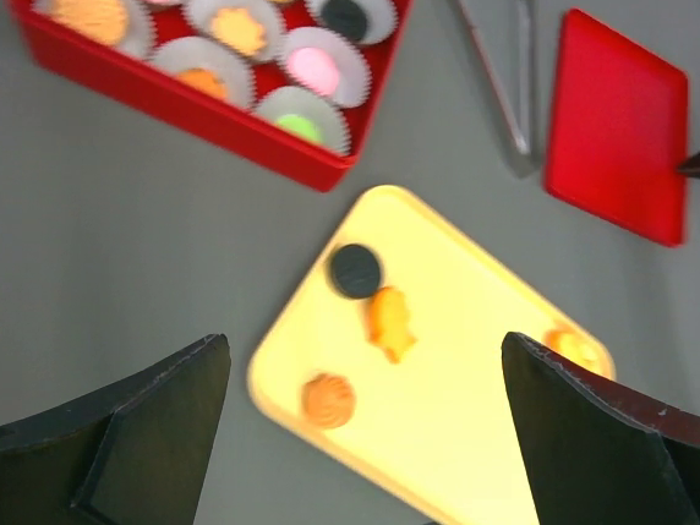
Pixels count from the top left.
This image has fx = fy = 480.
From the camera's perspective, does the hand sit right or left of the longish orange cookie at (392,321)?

left

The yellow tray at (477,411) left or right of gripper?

right

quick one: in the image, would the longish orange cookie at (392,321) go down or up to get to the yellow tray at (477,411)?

down

